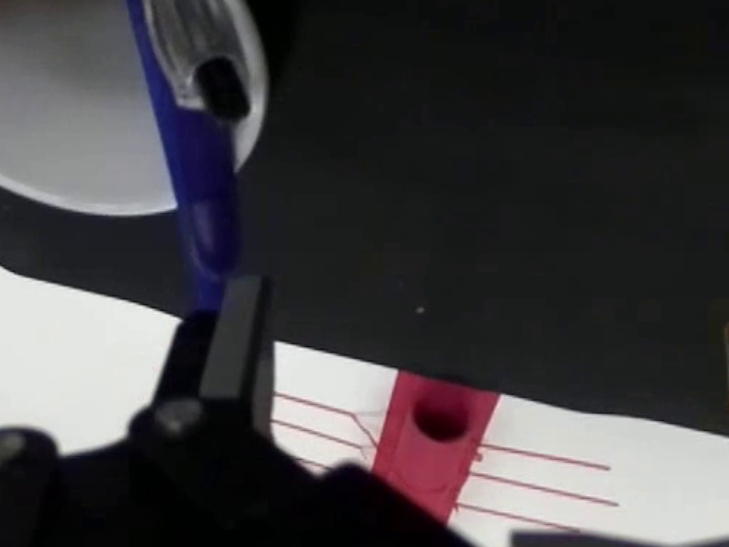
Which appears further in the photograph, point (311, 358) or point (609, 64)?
point (311, 358)

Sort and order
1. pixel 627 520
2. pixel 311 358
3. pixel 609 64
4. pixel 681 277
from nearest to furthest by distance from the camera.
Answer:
1. pixel 609 64
2. pixel 681 277
3. pixel 311 358
4. pixel 627 520

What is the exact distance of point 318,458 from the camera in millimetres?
529

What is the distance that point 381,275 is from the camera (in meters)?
0.399

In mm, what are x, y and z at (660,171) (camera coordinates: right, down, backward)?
(93, -32, -328)

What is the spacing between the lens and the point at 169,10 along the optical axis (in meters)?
0.182

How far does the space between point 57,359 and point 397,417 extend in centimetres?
16.9

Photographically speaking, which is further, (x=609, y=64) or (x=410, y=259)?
(x=410, y=259)

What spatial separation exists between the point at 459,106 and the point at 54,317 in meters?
0.242

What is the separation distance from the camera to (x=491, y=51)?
307 mm

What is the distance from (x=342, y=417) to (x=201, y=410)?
38.2cm

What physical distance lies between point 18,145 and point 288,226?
16.5cm

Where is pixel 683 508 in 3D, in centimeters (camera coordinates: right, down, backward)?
(14.6, 10.7, -48.8)

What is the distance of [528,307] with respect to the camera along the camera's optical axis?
0.395 m

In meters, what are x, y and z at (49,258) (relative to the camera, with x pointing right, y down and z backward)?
(-0.132, -0.007, -0.440)

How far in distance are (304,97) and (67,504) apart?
243 mm

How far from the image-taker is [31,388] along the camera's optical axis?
0.539 m

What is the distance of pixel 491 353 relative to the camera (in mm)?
422

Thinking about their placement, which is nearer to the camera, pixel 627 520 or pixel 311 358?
pixel 311 358

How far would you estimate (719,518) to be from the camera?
1.600 ft

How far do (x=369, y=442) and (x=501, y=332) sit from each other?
0.122 meters

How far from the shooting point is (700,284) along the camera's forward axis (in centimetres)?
36.6

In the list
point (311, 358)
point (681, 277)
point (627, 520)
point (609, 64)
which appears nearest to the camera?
point (609, 64)
